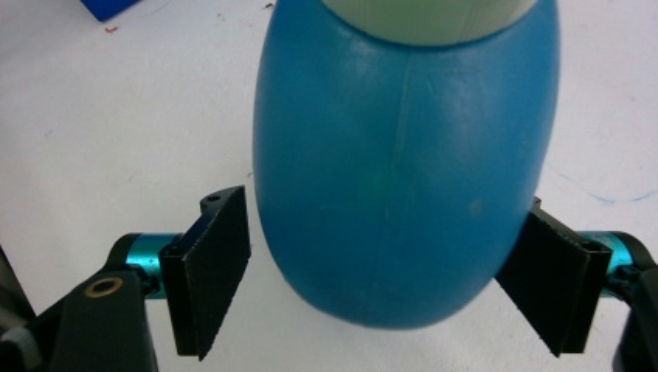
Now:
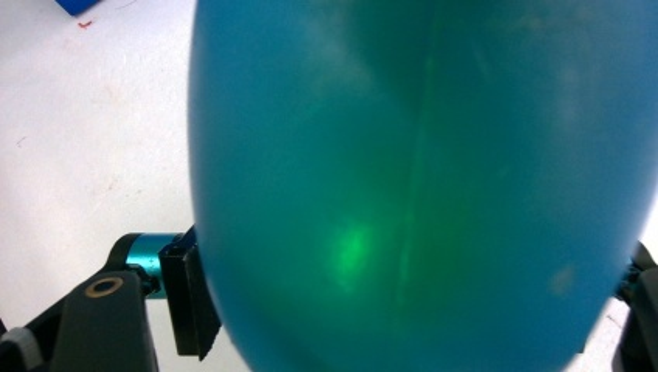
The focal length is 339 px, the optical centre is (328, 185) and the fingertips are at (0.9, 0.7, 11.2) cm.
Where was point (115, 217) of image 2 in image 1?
[134, 207]
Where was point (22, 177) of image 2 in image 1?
[48, 167]
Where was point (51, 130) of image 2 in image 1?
[77, 125]
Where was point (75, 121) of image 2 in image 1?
[99, 118]
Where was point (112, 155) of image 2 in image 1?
[133, 150]
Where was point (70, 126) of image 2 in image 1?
[95, 122]
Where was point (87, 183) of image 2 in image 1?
[109, 175]
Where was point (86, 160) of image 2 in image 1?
[108, 153]
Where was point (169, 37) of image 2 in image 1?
[189, 45]
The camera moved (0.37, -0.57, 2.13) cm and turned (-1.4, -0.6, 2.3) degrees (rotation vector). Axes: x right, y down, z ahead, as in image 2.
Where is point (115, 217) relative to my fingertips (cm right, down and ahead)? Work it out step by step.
Same point in image 1: (134, 207)
Lens distortion: small
With the camera's turn undone = (134, 207) rotated by (1.4, 0.6, -2.3) degrees = (140, 206)
Disparity in x = 140 − 115 = 25 px
Pixels from centre = 140 − 328 = -188 px
Depth = (focal length × move right − pixels from centre × move ahead) ÷ disparity = (339 × 0.37 − (-188) × 2.13) ÷ 25 = (125.43 − (-400.44)) ÷ 25 = 525.87 ÷ 25 = 21.0 cm
Right of the camera = (x − centre x) × depth ÷ focal length = (115 − 328) × 21.0 ÷ 339 = -13.2 cm
Down from the camera = (y − centre y) × depth ÷ focal length = (217 − 185) × 21.0 ÷ 339 = 2.0 cm
From the fingertips = (right, down, depth) − fingertips = (-13.2, 2.0, 21.0) − (0.9, 0.7, 11.2) = (-14.1, 1.3, 9.8) cm
Between the fingers? no
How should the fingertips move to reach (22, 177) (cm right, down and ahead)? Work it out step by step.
Same point in image 1: (48, 167)
Lens distortion: small
With the camera's turn undone = (48, 167) rotated by (1.4, 0.6, -2.3) degrees = (53, 170)
Disparity in x = 53 − 22 = 31 px
Pixels from centre = 53 − 328 = -275 px
Depth = (focal length × move right − pixels from centre × move ahead) ÷ disparity = (339 × 0.37 − (-275) × 2.13) ÷ 31 = (125.43 − (-585.75)) ÷ 31 = 711.18 ÷ 31 = 22.9 cm
Right of the camera ≈ -20.9 cm
Down from the camera ≈ -0.5 cm
From the fingertips = (right, down, depth) − fingertips = (-20.9, -0.5, 22.9) − (0.9, 0.7, 11.2) = (-21.8, -1.2, 11.7) cm
Between the fingers? no
